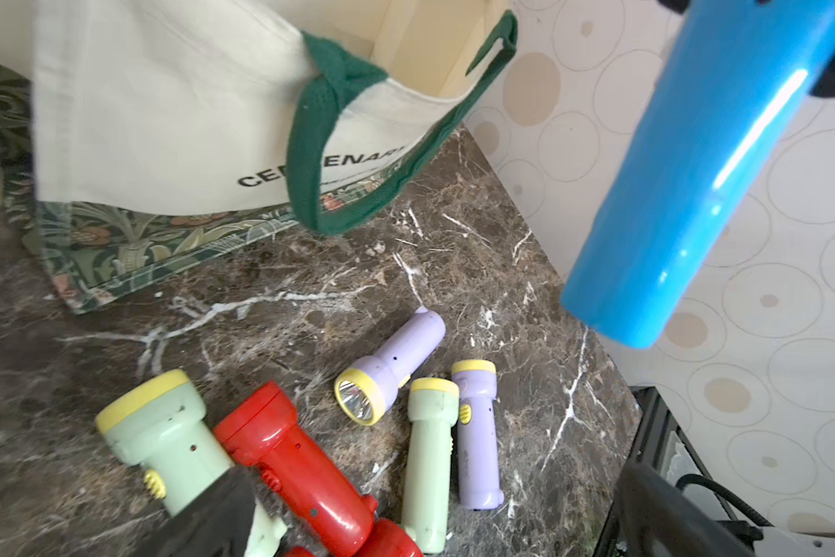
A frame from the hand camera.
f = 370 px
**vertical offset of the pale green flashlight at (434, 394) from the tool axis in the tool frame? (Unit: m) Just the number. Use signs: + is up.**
-0.137

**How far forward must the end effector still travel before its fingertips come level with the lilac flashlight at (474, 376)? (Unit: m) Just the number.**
0.213

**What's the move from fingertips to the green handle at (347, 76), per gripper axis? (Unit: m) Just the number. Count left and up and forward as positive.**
0.032, 0.090, 0.089

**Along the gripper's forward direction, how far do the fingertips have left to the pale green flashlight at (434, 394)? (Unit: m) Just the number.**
0.178

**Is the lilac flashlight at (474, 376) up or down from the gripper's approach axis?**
down

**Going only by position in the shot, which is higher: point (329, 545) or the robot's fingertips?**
the robot's fingertips

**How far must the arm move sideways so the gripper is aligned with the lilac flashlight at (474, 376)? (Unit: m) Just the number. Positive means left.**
-0.038

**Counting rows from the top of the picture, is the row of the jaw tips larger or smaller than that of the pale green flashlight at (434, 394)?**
larger

